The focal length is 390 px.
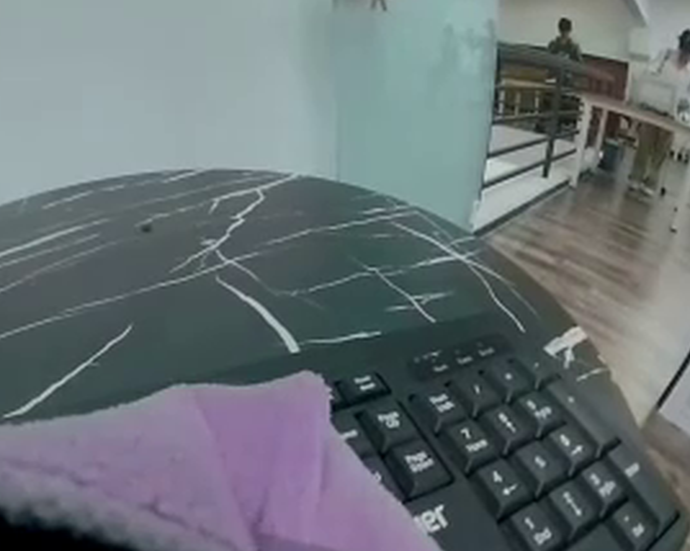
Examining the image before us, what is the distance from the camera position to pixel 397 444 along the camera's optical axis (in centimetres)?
14.0

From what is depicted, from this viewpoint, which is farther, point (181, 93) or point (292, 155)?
point (292, 155)

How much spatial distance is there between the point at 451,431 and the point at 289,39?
2.808 feet

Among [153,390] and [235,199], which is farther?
[235,199]

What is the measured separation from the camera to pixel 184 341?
0.688 feet

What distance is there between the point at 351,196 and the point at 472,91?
98.8cm

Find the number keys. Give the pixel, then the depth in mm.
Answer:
[523,462], 140 mm

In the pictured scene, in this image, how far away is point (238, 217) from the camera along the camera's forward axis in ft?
1.262

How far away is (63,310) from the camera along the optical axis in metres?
0.224

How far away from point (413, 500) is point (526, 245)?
2.391 meters

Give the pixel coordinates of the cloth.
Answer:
(117, 472)

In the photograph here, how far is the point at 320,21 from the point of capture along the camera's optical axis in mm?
840

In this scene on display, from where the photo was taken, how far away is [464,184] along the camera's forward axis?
1393mm

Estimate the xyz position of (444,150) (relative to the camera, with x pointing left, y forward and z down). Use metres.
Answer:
(-0.287, 1.169, -0.347)

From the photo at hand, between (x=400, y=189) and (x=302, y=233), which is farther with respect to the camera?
(x=400, y=189)

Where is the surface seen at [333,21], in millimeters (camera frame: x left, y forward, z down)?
(-10, 663, -438)

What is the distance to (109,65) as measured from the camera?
523mm

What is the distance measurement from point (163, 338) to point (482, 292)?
22.0 centimetres

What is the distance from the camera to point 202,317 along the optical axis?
0.233 m
